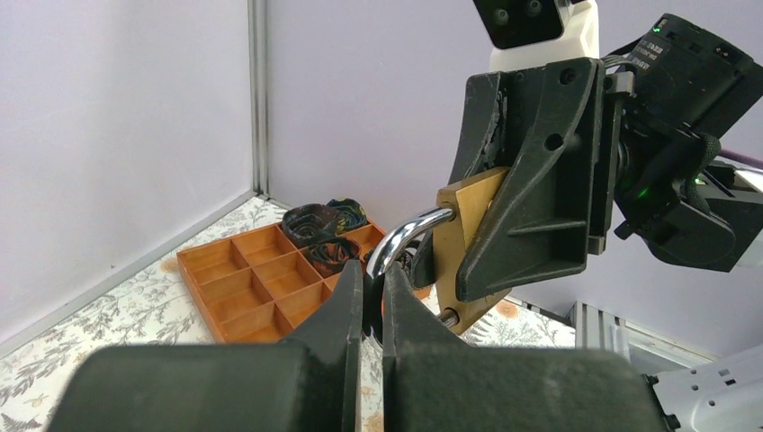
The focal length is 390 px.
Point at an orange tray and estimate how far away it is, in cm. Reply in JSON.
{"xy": [258, 288], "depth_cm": 61.7}
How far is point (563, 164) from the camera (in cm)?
17.9
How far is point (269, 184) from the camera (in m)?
0.924
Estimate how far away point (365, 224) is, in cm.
76.7
